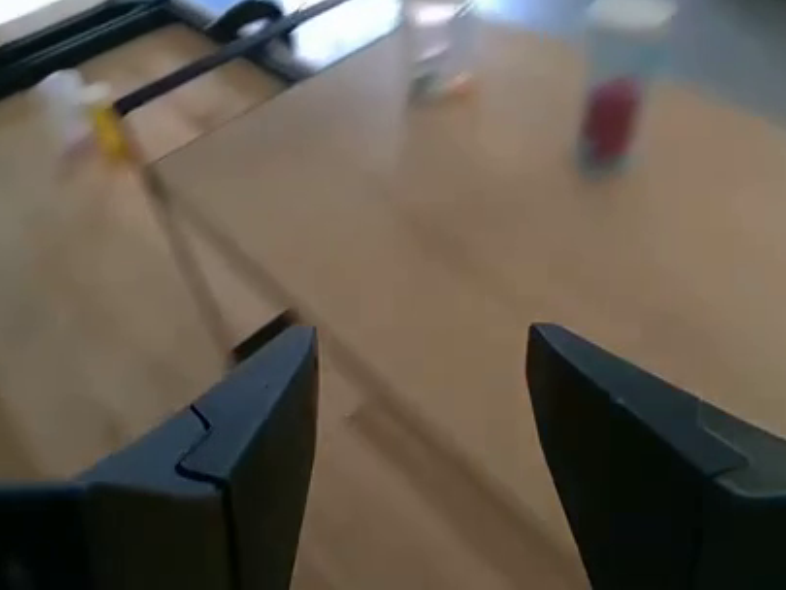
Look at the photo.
Q1. how much left or right till im lined up with the white cap near (635, 10)
Measure in millimetres.
A1. 76 mm right

Q2. How much does the wrist need to advance for the fingertips to be even with the white cap near (635, 10)? Measure in millimetres.
A2. roughly 127 mm

Q3. In the wrist cam, what up/down offset separates the end effector's pointing axis from the white cap near (635, 10)? Measure in millimetres.
A3. 54 mm up

